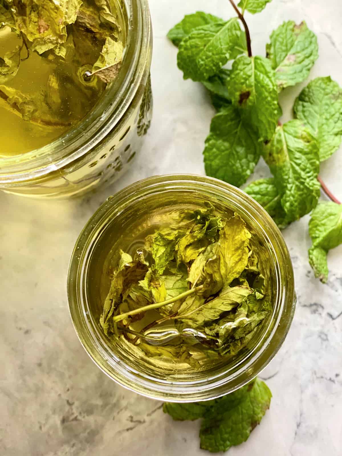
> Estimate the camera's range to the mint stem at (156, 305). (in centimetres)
The mint stem at (156, 305) sits about 24.6 centimetres away.
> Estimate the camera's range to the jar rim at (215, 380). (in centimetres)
The jar rim at (215, 380) sits about 25.6 centimetres away.
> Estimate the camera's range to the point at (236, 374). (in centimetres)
The point at (236, 374) sits about 25.6 centimetres away.
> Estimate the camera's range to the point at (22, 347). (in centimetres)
The point at (22, 347) sits about 30.3 centimetres away.
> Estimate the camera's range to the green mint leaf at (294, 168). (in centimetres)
The green mint leaf at (294, 168) sits about 29.0 centimetres away.
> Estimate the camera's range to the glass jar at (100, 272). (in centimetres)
The glass jar at (100, 272) sits about 26.9 centimetres away.
